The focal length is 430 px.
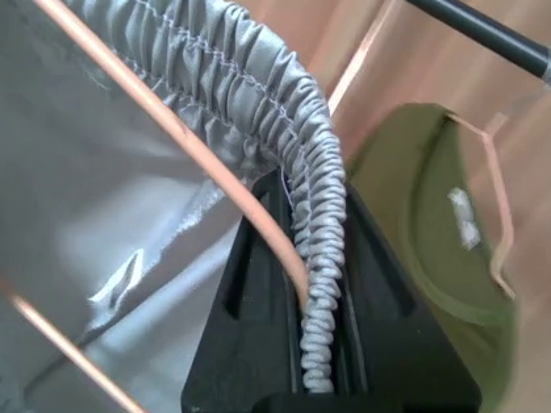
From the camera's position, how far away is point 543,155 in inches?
22.01

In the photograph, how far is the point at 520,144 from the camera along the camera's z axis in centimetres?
56.8

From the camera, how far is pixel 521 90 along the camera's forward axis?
1.780 ft

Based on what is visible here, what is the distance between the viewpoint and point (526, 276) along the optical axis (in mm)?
635

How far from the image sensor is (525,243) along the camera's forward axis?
2.023 ft

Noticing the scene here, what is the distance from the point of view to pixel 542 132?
549 millimetres

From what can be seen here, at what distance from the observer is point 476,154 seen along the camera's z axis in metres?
0.599

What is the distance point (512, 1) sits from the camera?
51.1 cm
